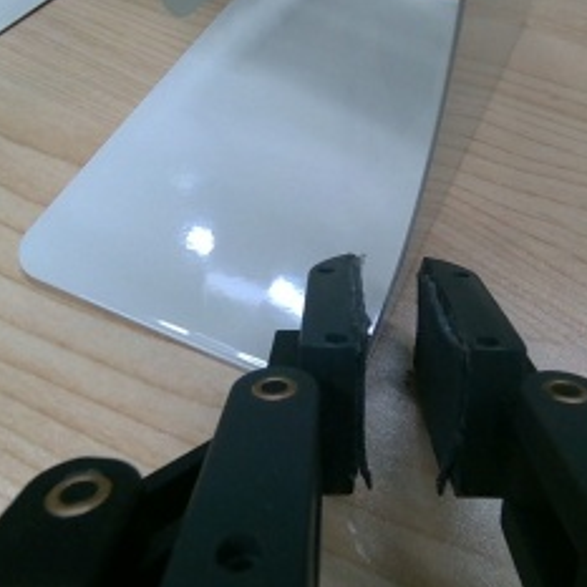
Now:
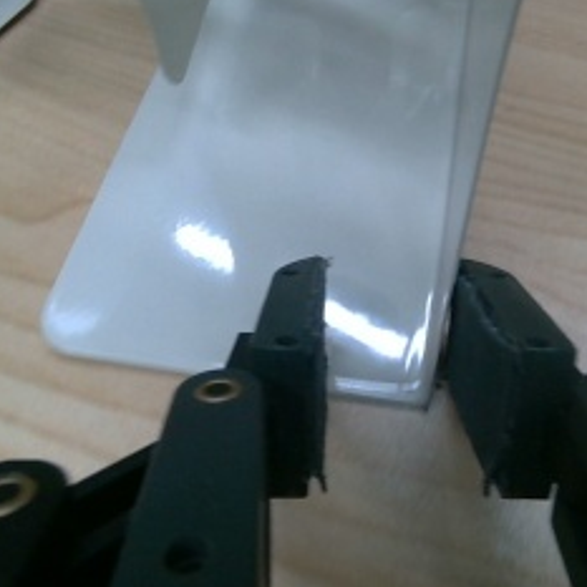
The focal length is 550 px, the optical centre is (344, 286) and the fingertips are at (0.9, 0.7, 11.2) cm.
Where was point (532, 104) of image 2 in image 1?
[574, 94]
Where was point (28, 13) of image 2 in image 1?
out of view
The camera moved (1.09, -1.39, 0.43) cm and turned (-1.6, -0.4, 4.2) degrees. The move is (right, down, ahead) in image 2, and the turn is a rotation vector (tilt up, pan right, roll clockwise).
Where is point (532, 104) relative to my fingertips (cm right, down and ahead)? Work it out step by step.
In image 1: (574, 94)
Lens distortion: small
With the camera's turn undone = (574, 94) rotated by (1.6, 0.4, -4.2) degrees = (566, 59)
Shift in y = 59 - 104 = -45 px
Pixels from centre = 59 - 286 = -227 px
Depth = (focal length * move down - pixels from centre * move ahead) / shift = (550 * (-1.39) - (-227) * 0.43) / (-45) = (-764.5 - (-97.61)) / (-45) = -666.89 / (-45) = 14.8 cm
Right of the camera = (x - centre x) * depth / focal length = (532 - 344) * 14.8 / 550 = 5.1 cm
Down from the camera = (y - centre y) * depth / focal length = (104 - 286) * 14.8 / 550 = -4.9 cm
Offset = (right, down, depth) - fingertips = (5.1, -4.9, 14.8) - (0.9, 0.7, 11.2) = (4.2, -5.6, 3.6) cm
If I closed now, would that point be between the fingertips? no
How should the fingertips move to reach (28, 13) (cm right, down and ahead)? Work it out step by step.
In image 1: out of view, so can't triangulate
Depth by eye ~ 17.9 cm
Right of the camera ~ -10.4 cm
Down from the camera ~ -9.0 cm
Offset = (right, down, depth) - fingertips = (-10.4, -9.0, 17.9) - (0.9, 0.7, 11.2) = (-11.3, -9.7, 6.7) cm
If I closed now, would that point be between the fingertips? no
